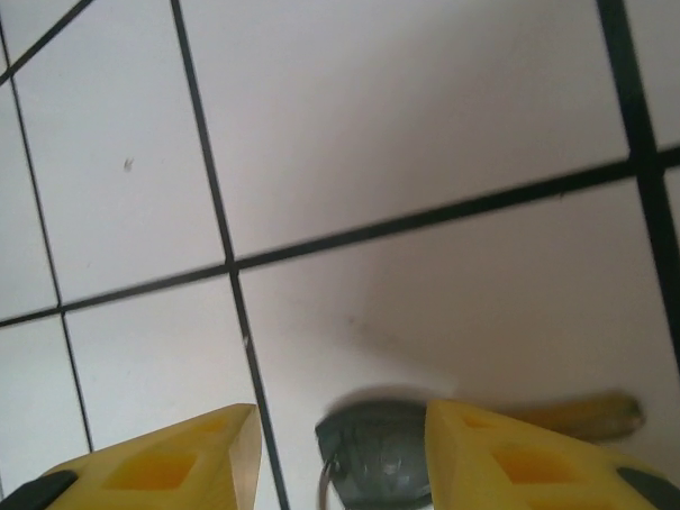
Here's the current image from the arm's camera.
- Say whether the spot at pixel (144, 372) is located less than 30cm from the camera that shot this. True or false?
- true
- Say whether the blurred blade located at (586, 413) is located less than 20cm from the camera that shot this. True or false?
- true
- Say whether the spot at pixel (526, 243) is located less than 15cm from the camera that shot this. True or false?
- true
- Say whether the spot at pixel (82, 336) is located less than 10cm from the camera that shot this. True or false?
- false
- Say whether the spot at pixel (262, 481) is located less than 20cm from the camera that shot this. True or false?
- true
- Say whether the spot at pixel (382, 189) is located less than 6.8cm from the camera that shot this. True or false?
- false
